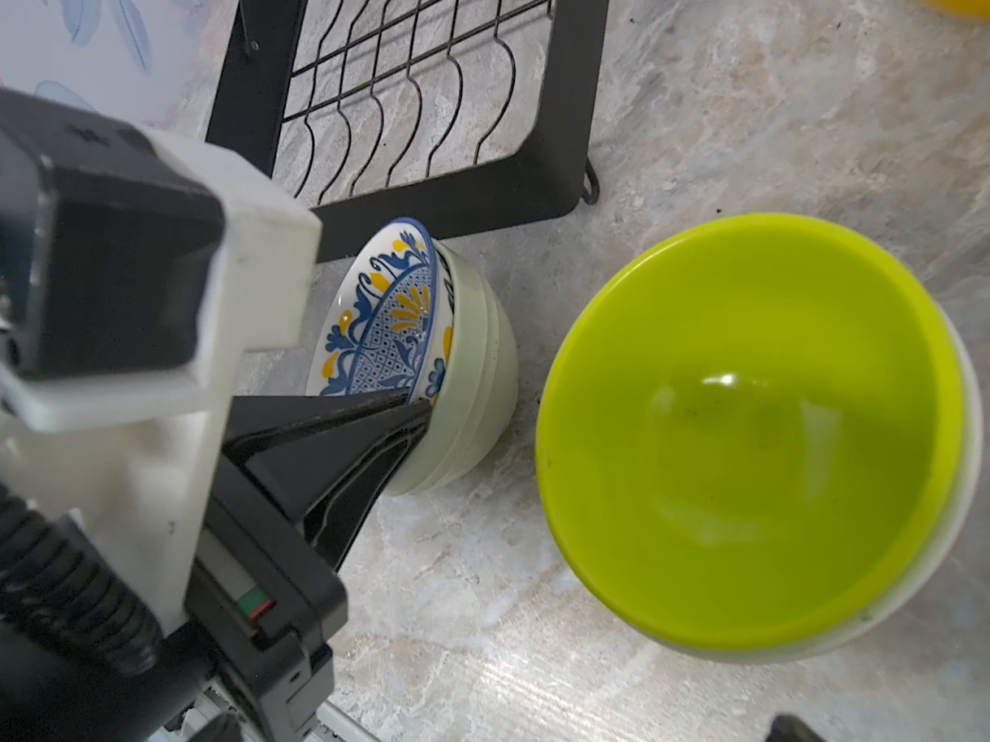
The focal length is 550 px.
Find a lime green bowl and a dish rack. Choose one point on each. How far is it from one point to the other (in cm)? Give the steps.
Lime green bowl: at (748, 446), depth ≈ 18.9 cm
Dish rack: at (407, 88), depth ≈ 38.9 cm
Offset across the image ≈ 28.1 cm
Depth offset = 38.9 - 18.9 = 20.0 cm
Distance = √(offset across the image² + depth offset²) = √(28.1² + 20.0²) = 34.5 cm
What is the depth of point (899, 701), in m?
0.188
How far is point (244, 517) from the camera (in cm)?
13.6
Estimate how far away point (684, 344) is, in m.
0.194
